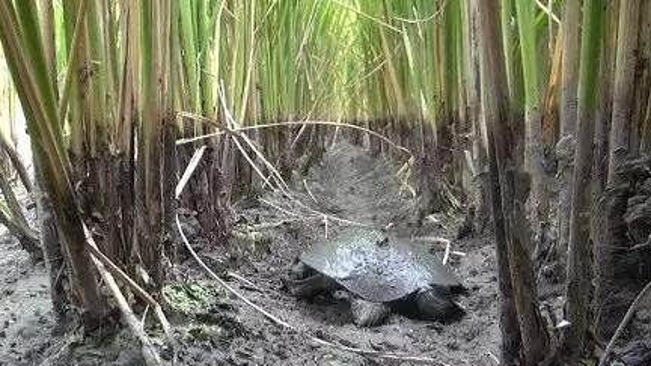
camera-to-turtle shell distance: 112.6 cm.
physical length of the turtle shell: 15.5 cm.
